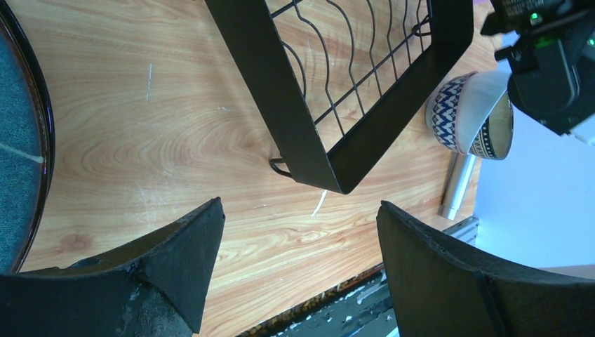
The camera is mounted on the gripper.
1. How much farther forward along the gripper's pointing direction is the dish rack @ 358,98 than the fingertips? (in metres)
0.190 m
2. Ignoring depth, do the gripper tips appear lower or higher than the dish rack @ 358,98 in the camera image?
lower
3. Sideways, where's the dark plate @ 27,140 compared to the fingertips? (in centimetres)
left: 9.9 cm
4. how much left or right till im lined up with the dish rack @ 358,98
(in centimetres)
right: 6.1 cm
